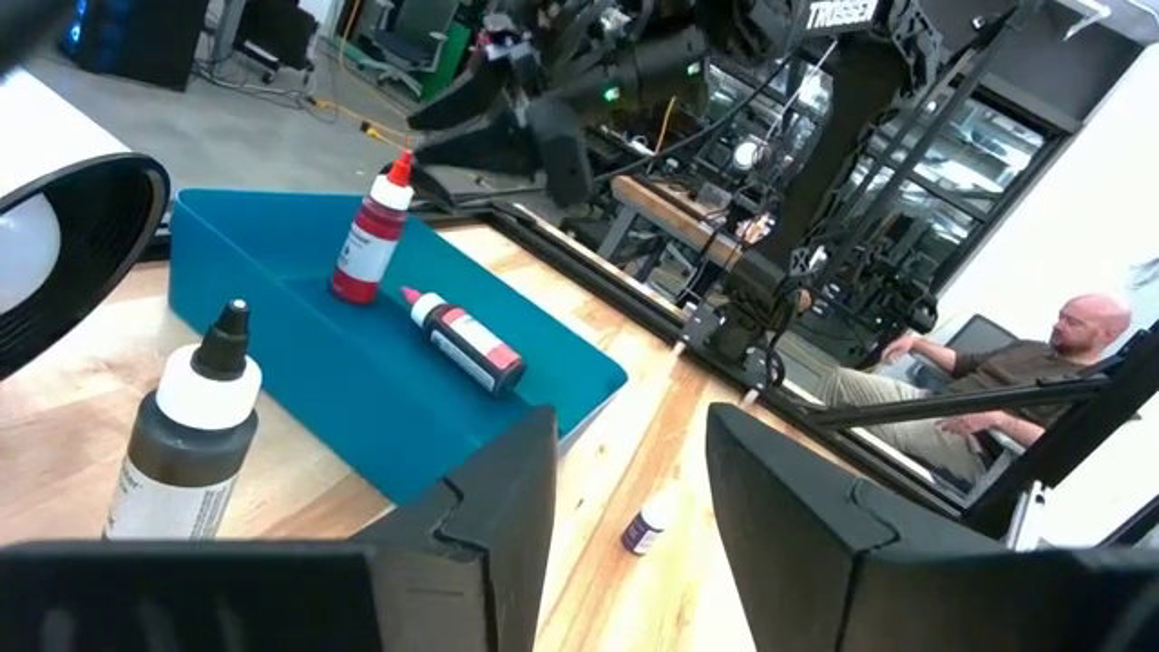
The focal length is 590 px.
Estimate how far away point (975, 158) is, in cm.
384.2
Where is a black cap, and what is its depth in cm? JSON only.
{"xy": [220, 355], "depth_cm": 17.7}
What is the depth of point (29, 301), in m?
0.211
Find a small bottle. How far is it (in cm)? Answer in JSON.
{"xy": [194, 426], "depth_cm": 17.9}
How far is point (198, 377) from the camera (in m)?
0.177
